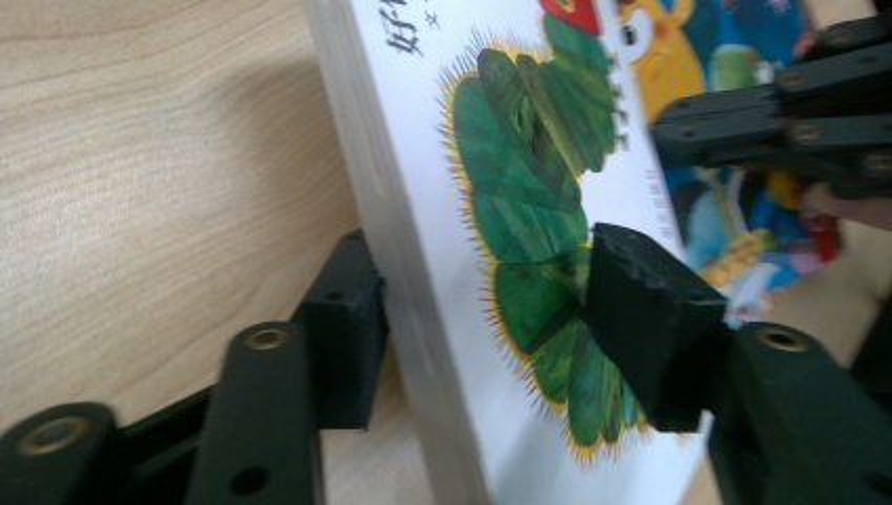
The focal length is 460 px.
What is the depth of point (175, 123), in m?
0.13
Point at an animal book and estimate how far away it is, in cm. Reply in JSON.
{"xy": [499, 95], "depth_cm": 12.0}
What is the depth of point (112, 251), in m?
0.12
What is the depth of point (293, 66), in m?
0.15
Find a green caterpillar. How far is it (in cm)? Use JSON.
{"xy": [531, 102], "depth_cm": 12.9}
